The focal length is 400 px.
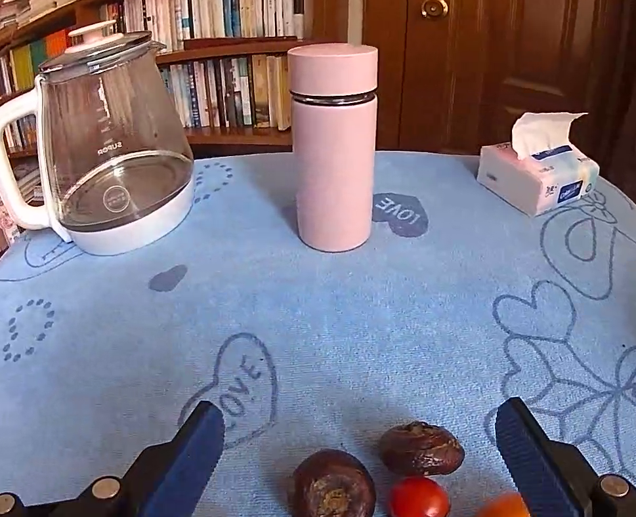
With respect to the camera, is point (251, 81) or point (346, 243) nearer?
point (346, 243)

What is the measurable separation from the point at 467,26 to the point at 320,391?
1.101m

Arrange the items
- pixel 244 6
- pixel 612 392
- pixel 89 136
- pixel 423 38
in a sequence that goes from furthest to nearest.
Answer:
1. pixel 423 38
2. pixel 244 6
3. pixel 89 136
4. pixel 612 392

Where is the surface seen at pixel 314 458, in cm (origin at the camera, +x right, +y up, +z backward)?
(-0.3, -8.9, -16.5)

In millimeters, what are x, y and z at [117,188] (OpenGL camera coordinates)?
(-170, 62, -310)

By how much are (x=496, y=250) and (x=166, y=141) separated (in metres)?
0.310

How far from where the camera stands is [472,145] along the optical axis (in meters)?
1.130

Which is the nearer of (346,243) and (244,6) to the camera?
(346,243)

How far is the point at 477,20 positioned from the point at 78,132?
1051 mm

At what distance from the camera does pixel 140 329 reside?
26.2cm

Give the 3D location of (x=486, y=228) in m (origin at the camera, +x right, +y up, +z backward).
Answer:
(0.156, 0.030, -0.353)

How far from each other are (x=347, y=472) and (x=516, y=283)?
0.207 meters

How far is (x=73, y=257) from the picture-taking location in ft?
1.099

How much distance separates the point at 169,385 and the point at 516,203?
1.205ft

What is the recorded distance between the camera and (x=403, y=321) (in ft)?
0.870

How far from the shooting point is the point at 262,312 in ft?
0.903

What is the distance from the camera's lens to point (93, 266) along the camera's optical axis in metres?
0.322

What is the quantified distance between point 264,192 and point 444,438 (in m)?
0.308

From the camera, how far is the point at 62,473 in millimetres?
173

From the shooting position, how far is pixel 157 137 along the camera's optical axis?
333 mm

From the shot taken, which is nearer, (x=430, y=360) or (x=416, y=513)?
(x=416, y=513)

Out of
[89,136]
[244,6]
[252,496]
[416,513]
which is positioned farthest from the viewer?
[244,6]

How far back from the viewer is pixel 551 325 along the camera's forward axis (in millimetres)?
252
